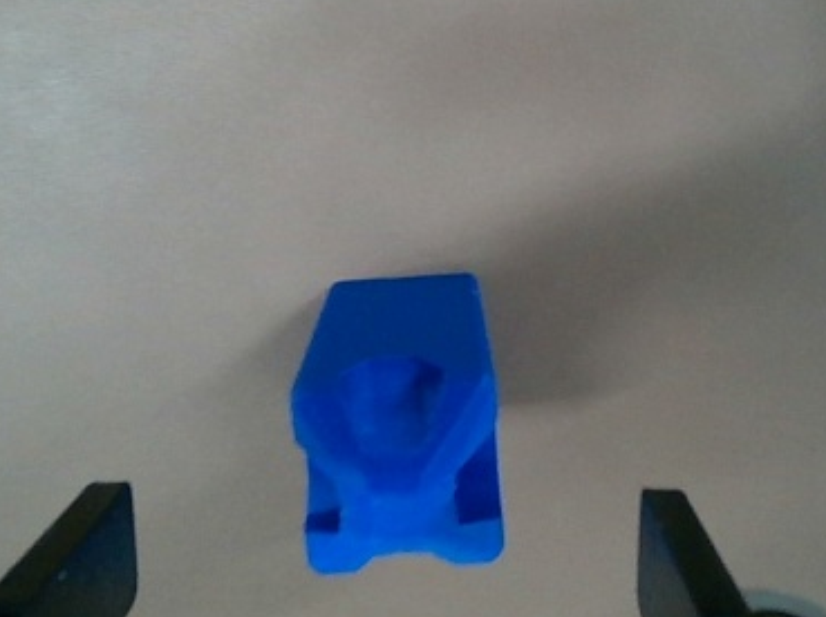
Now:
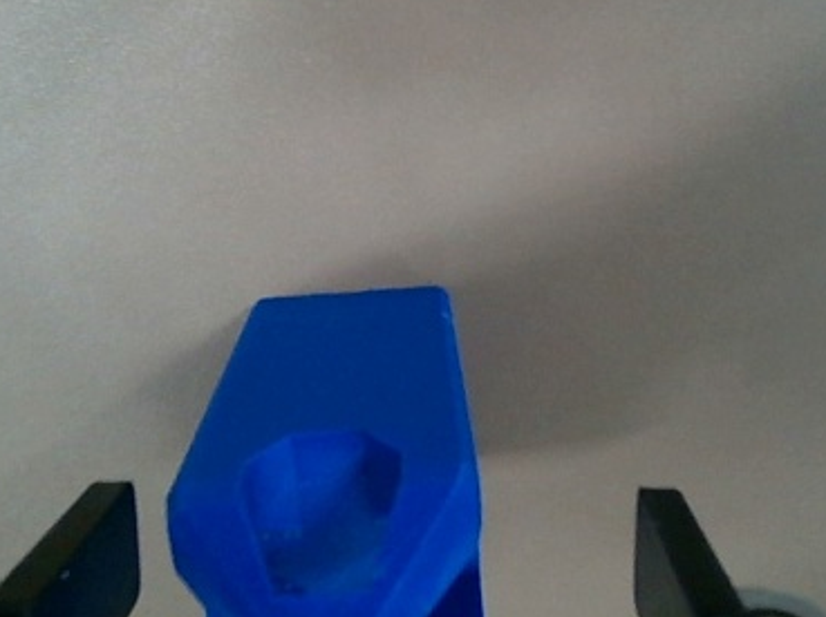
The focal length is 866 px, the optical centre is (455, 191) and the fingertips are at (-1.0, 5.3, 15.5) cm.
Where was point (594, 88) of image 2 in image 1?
[586, 123]
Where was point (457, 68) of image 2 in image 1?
[483, 109]
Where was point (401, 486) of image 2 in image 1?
[443, 387]
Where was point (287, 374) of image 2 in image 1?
[362, 327]
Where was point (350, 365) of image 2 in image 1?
[405, 322]
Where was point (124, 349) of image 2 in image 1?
[232, 320]
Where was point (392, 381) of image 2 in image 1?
[436, 330]
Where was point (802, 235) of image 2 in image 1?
[748, 235]
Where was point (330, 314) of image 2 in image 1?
[389, 290]
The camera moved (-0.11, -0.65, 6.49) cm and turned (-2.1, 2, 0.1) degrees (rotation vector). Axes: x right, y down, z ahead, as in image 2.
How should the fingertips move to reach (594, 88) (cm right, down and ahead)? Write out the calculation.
Match in image 1: (586, 123)
Lens distortion: small
With the camera's turn undone = (586, 123) rotated by (2.1, -2, -0.1) degrees = (555, 91)
Disparity in x = 555 − 594 = -39 px
Pixels from centre = 555 − 455 = 100 px
Depth = (focal length × move right − pixels from centre × move ahead) ÷ disparity = (866 × (-0.11) − 100 × 6.49) ÷ (-39) = (-95.26 − 649) ÷ (-39) = -744.26 ÷ (-39) = 19.1 cm
Right of the camera = (x − centre x) × depth ÷ focal length = (594 − 455) × 19.1 ÷ 866 = 3.1 cm
Down from the camera = (y − centre y) × depth ÷ focal length = (88 − 191) × 19.1 ÷ 866 = -2.3 cm
Offset = (right, down, depth) − fingertips = (3.1, -2.3, 19.1) − (-1.0, 5.3, 15.5) = (4.1, -7.6, 3.6) cm
Would the fingertips close on that exact spot? no
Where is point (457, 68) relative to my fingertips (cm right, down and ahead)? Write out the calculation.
Match in image 1: (483, 109)
Lens distortion: small
With the camera's turn undone = (483, 109) rotated by (2.1, -2, -0.1) degrees = (453, 77)
Disparity in y = 77 − 68 = 9 px, too small to triangulate
Estimated depth ≈ 18.9 cm
Right of the camera = (x − centre x) × depth ÷ focal length = (457 − 455) × 18.9 ÷ 866 = 0.0 cm
Down from the camera = (y − centre y) × depth ÷ focal length = (68 − 191) × 18.9 ÷ 866 = -2.7 cm
Offset = (right, down, depth) − fingertips = (0.0, -2.7, 18.9) − (-1.0, 5.3, 15.5) = (1.0, -8.0, 3.4) cm
Would the fingertips close on that exact spot? no
